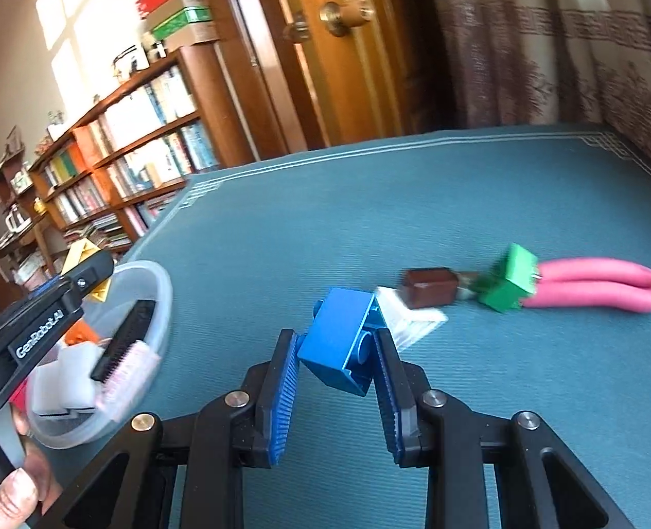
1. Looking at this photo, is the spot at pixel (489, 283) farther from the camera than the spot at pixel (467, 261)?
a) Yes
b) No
b) No
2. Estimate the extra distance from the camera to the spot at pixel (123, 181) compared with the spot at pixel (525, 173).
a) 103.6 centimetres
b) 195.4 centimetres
a) 103.6 centimetres
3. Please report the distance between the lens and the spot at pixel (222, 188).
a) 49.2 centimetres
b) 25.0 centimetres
a) 49.2 centimetres
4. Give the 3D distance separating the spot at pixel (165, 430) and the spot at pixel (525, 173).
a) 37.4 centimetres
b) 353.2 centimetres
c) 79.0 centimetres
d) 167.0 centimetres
a) 37.4 centimetres
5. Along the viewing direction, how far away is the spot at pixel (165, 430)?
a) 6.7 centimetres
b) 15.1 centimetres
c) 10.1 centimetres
a) 6.7 centimetres
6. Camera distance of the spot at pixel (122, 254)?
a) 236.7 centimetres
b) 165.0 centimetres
b) 165.0 centimetres
